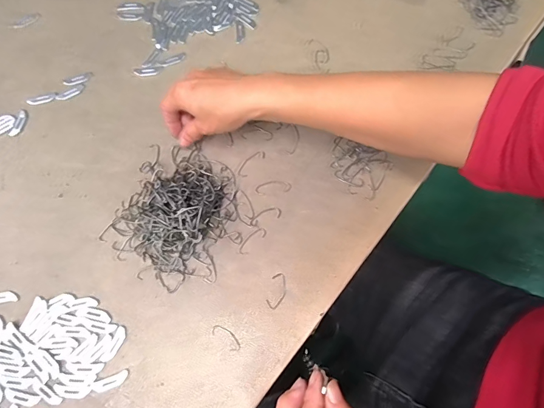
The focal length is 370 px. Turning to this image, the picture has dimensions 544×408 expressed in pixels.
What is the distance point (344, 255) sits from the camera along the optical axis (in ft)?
1.28

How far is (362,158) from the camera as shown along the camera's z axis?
419mm

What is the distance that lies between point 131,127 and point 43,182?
116mm

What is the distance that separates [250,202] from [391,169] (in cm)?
16.2

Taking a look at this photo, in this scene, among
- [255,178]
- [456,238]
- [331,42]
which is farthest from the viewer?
[456,238]

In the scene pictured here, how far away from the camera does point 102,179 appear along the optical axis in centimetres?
42.6

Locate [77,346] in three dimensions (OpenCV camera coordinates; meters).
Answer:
(-0.195, 0.143, 0.371)

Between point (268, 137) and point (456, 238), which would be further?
point (456, 238)

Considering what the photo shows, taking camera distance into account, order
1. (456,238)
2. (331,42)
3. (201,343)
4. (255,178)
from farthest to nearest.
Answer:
(456,238) → (331,42) → (255,178) → (201,343)

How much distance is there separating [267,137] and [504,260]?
102.6 cm

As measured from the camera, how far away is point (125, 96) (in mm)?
457

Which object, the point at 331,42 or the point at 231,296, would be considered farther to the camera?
the point at 331,42

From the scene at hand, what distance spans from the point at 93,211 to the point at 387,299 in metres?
0.36

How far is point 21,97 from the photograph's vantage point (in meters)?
0.46

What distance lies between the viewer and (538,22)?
47.0cm

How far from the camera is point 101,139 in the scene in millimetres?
441

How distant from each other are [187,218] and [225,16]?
0.28 metres

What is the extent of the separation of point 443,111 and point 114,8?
0.44 m

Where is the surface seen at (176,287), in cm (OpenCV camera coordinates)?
(-10.0, 8.7, 38.6)

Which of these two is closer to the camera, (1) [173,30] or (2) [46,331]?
(2) [46,331]

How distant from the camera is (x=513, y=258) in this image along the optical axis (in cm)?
112.4

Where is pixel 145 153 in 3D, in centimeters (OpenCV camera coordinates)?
(-14.8, -5.9, 43.3)

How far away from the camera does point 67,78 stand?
18.39 inches
